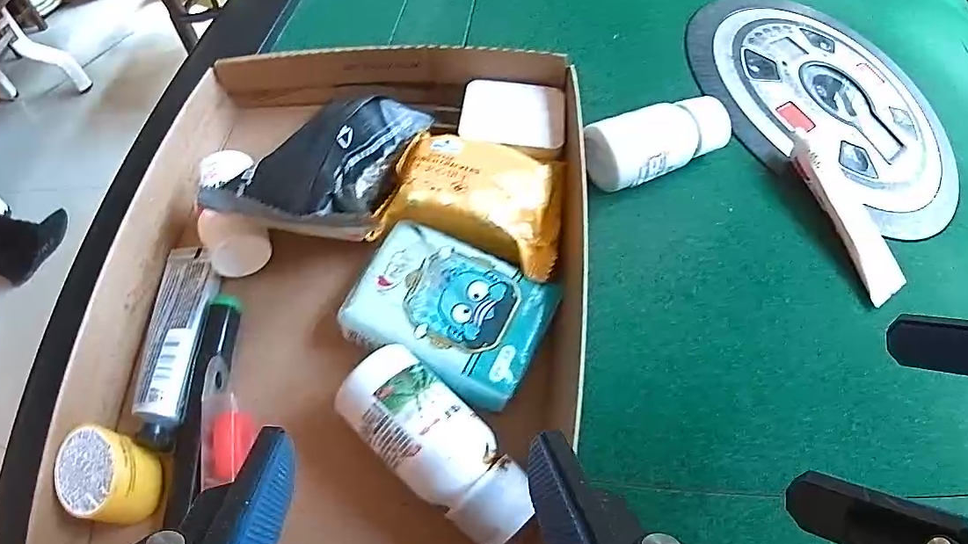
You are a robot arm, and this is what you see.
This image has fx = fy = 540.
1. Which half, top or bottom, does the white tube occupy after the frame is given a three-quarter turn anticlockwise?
bottom
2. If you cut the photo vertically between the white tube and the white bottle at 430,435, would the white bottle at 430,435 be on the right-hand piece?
no
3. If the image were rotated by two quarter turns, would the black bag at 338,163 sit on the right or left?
right
